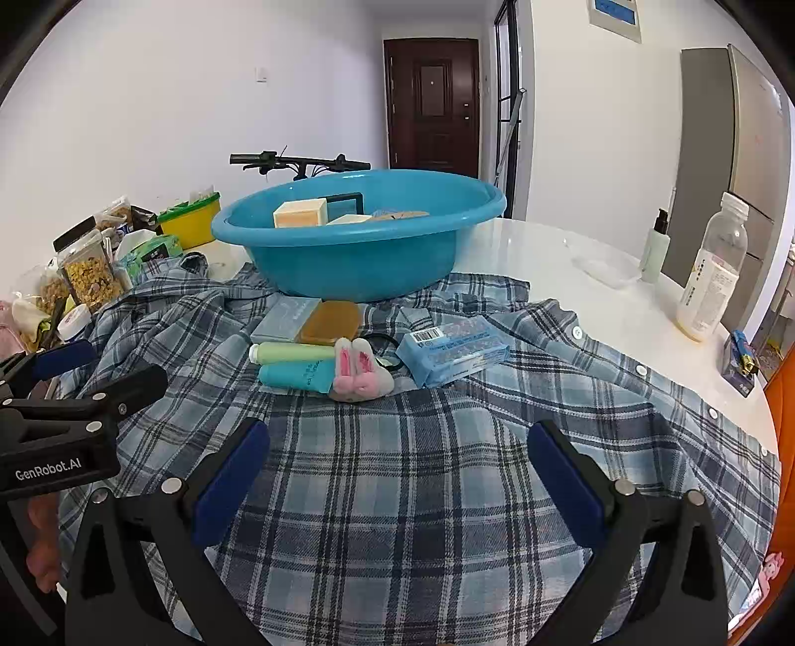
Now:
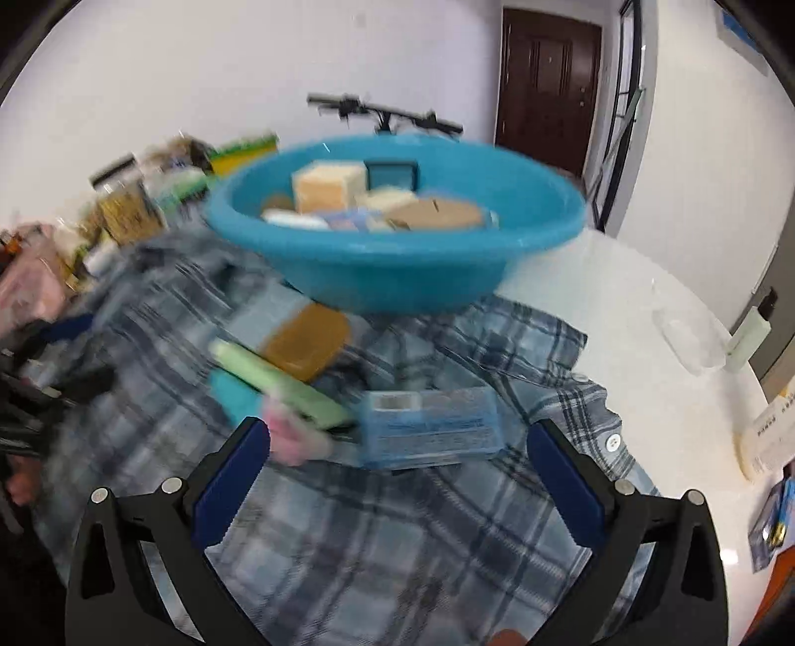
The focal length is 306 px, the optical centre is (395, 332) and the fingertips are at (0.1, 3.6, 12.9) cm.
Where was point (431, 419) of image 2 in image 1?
[455, 339]
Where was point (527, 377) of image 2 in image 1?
[501, 310]
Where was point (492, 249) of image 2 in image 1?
[452, 224]
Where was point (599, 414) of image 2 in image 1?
[559, 313]
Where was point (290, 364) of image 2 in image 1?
[329, 340]
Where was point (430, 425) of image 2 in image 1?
[456, 342]
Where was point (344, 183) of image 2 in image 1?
[318, 211]
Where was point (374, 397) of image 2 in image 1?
[411, 336]
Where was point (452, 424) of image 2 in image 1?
[470, 338]
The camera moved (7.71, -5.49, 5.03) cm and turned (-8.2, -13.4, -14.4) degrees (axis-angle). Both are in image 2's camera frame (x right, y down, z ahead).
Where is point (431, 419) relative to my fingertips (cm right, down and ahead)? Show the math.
Match in image 1: (455, 339)
Lens distortion: small
Without the rotation = (455, 339) rotated by (8.2, 13.4, 14.4) degrees = (536, 320)
Disparity in x = 536 - 431 = 105 px
Pixels from centre = 536 - 395 = 141 px
Depth = (focal length · move right - pixels from centre · move ahead) / disparity = (306 · 7.71 - 141 · 5.03) / 105 = (2359.26 - 709.23) / 105 = 1650.03 / 105 = 15.7 cm
Right of the camera = (x - centre x) · depth / focal length = (431 - 395) · 15.7 / 306 = 1.8 cm
Down from the camera = (y - centre y) · depth / focal length = (419 - 332) · 15.7 / 306 = 4.5 cm
Offset = (right, down, depth) - fingertips = (1.8, 4.5, 15.7) - (0.1, 3.6, 12.9) = (1.7, 0.9, 2.8) cm
Between the fingers? no
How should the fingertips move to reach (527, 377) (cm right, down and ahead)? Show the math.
Match in image 1: (501, 310)
Lens distortion: small
Without the rotation = (501, 310) rotated by (8.2, 13.4, 14.4) degrees = (600, 301)
Disparity in y = 301 - 377 = -76 px
Pixels from centre = 301 - 332 = -31 px
Depth = (focal length · move down - pixels from centre · move ahead) / disparity = (306 · (-5.49) - (-31) · 5.03) / (-76) = (-1679.94 - (-155.93)) / (-76) = -1524.01 / (-76) = 20.1 cm
Right of the camera ≈ 9.3 cm
Down from the camera ≈ 3.1 cm
Offset = (right, down, depth) - fingertips = (9.3, 3.1, 20.1) - (0.1, 3.6, 12.9) = (9.2, -0.5, 7.2) cm
Between the fingers? no
